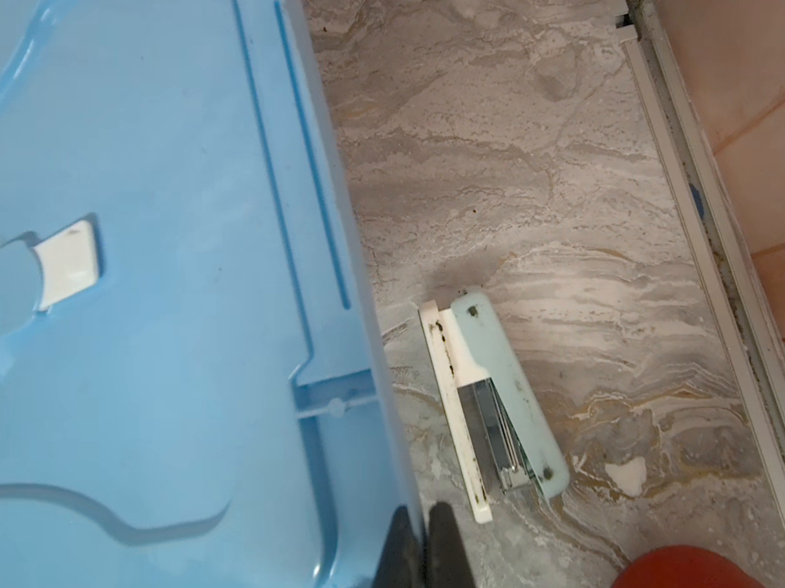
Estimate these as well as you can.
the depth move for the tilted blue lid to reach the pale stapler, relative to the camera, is farther
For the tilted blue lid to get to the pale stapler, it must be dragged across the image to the right.
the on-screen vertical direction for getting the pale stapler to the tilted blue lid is up
